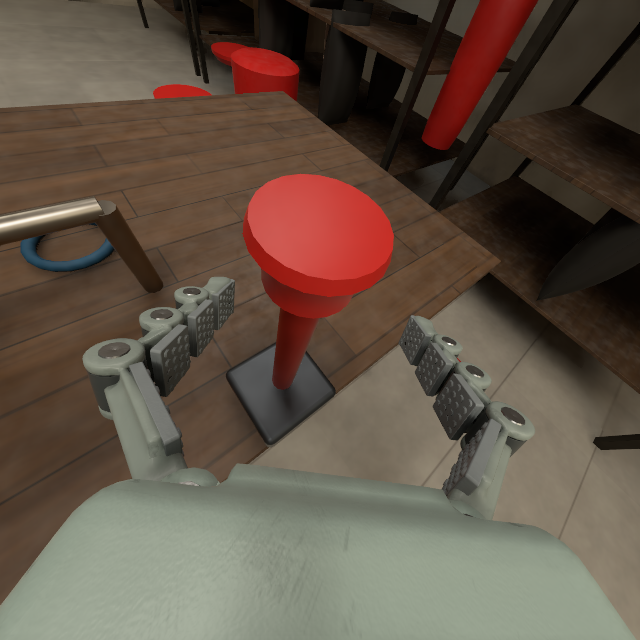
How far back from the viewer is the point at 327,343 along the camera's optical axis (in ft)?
1.269

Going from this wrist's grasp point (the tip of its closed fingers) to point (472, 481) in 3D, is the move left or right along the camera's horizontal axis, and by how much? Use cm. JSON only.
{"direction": "right", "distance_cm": 3.9}

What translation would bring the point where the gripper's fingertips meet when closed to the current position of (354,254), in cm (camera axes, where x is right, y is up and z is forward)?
(1.0, 1.9, -7.2)

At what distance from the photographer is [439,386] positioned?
0.118 meters

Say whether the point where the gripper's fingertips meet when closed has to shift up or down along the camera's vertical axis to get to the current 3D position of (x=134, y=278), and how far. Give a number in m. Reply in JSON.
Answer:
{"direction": "up", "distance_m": 0.064}

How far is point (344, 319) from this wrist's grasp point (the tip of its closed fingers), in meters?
0.270

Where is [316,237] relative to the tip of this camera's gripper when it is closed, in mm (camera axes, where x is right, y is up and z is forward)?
(-3, 24, -72)

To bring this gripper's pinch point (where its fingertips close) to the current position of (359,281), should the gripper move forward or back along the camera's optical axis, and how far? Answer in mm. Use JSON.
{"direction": "back", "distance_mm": 74}

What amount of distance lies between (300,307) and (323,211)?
0.036 m

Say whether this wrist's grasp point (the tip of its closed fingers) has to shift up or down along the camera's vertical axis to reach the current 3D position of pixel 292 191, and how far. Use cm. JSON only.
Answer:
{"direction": "up", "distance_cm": 4.4}

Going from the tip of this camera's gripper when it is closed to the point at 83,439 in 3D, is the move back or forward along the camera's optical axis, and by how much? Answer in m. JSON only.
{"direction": "forward", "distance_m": 0.122}

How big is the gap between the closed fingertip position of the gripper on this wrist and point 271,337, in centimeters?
24.0

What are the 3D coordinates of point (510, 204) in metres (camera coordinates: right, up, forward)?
(1.315, 0.797, 1.651)

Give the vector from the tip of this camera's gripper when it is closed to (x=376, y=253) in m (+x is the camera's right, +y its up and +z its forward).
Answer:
(0.018, 0.020, -0.069)

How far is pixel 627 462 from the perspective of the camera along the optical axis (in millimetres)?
1215

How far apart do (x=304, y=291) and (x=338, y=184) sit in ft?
0.167

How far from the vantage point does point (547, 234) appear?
1.533 meters

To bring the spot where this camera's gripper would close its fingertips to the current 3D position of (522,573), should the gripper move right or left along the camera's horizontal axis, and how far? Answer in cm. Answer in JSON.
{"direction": "right", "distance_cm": 2.9}

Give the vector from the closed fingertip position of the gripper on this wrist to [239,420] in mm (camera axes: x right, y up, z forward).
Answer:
(-105, -133, 159)

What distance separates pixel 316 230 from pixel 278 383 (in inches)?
7.84
